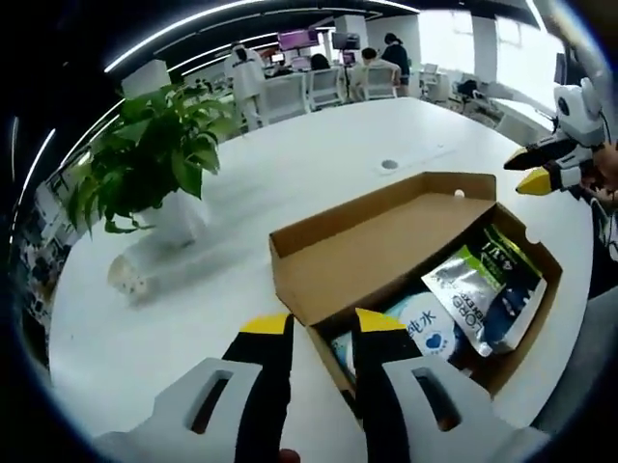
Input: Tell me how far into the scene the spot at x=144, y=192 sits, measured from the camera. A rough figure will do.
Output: about 23 cm
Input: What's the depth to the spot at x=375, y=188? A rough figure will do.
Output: about 40 cm
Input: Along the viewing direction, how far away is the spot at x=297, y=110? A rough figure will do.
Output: about 181 cm
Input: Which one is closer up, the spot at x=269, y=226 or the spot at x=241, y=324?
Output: the spot at x=241, y=324
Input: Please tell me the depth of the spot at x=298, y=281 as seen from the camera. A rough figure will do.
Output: about 22 cm
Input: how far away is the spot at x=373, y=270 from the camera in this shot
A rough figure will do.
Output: about 19 cm
